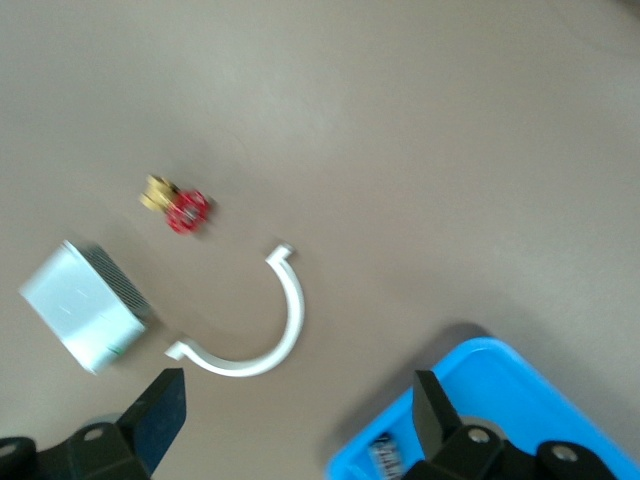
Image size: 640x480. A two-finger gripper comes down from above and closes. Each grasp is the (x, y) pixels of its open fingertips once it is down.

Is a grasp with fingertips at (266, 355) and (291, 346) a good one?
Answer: No

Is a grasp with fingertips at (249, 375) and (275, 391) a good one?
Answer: No

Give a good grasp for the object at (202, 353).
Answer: [[269, 340], [288, 361]]

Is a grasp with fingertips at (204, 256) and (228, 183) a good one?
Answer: No

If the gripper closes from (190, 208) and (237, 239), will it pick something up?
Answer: No

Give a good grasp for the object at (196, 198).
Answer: [[177, 238], [204, 180]]

